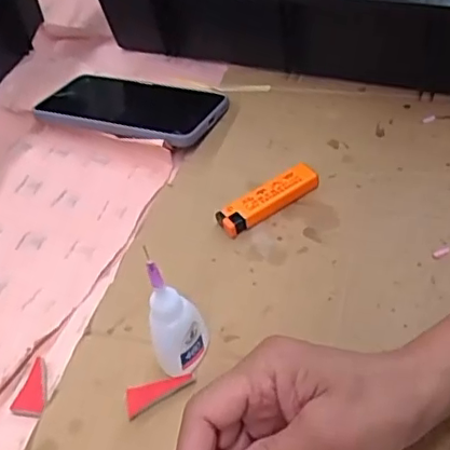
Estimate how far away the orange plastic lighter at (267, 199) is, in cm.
45.4
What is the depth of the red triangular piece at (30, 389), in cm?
36.7
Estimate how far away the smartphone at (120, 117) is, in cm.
54.8
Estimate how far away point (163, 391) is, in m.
0.35
